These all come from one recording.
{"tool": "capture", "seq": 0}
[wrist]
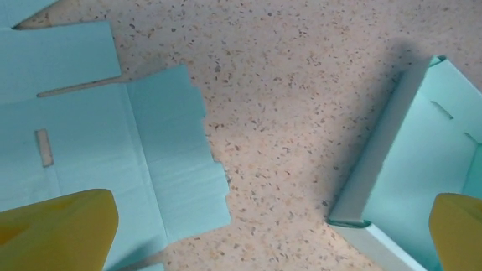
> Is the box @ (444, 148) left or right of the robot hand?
Right
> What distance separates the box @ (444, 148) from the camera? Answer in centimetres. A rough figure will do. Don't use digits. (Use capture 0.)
Twenty-eight centimetres
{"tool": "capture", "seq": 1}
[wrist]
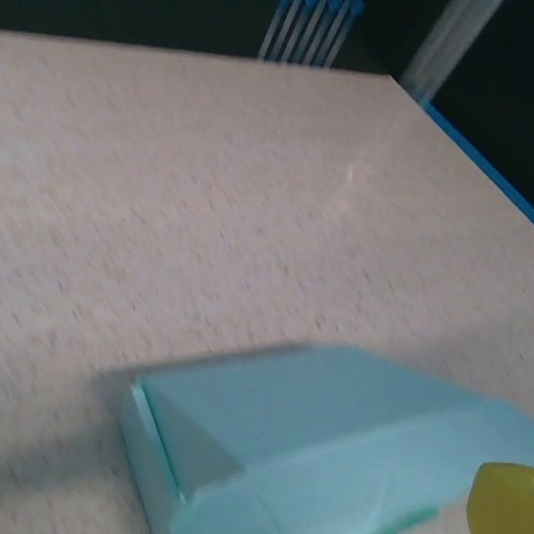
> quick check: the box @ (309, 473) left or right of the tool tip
Right
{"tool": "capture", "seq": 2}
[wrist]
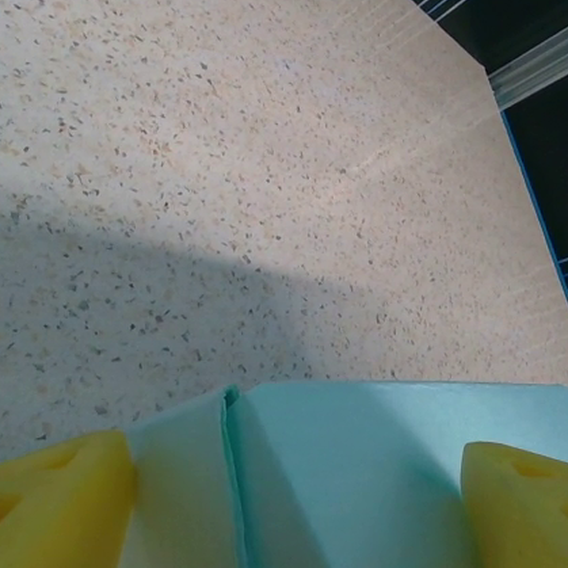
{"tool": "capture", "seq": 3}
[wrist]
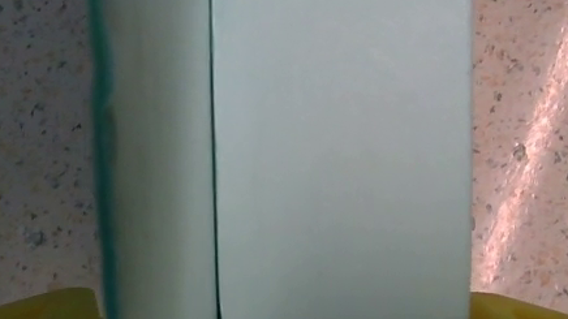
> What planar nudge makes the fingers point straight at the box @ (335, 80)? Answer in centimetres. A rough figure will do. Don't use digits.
Right by one centimetre / up by five centimetres
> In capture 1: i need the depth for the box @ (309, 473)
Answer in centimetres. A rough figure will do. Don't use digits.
Nineteen centimetres
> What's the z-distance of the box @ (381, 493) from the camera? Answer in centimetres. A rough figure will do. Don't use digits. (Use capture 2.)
Eight centimetres
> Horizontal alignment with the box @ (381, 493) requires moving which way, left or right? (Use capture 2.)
Right
